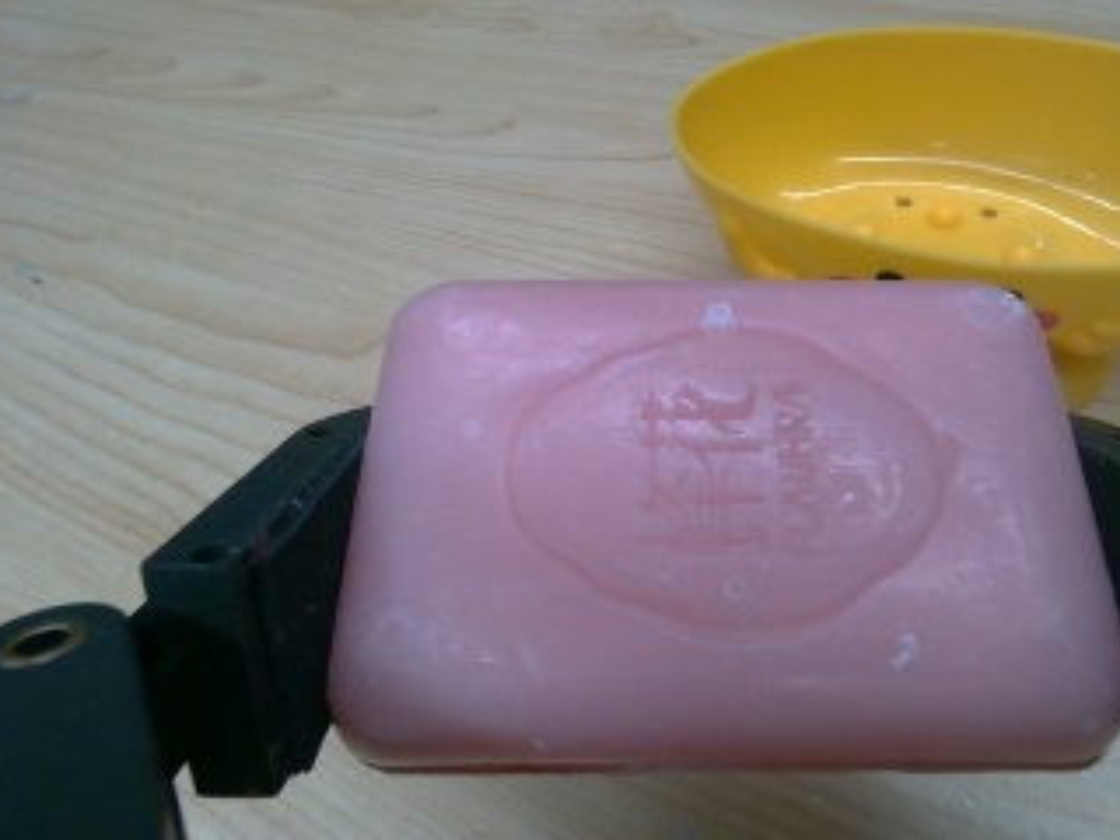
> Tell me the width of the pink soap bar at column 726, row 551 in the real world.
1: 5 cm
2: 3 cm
1
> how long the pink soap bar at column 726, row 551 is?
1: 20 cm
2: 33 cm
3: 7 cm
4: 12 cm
3
